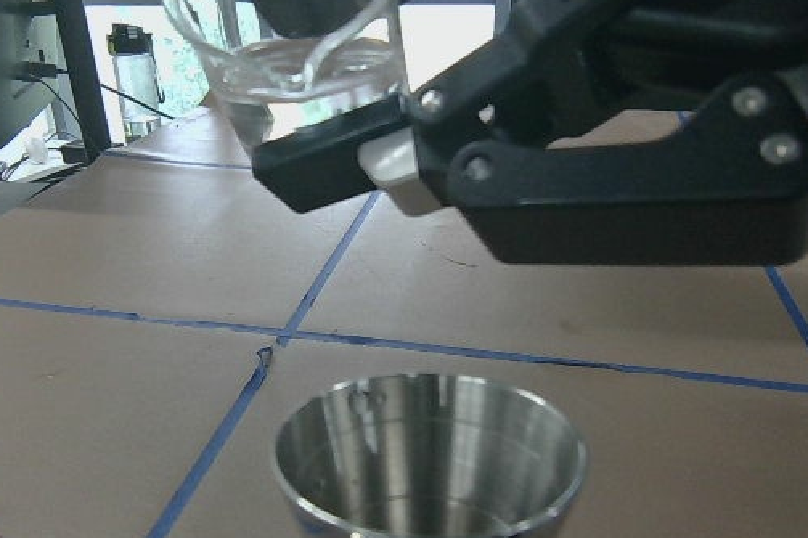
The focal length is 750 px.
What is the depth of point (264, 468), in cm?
45.3
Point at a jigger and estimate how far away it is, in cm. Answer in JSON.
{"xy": [432, 485], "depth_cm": 22.9}
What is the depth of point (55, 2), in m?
1.030
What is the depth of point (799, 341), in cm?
57.2
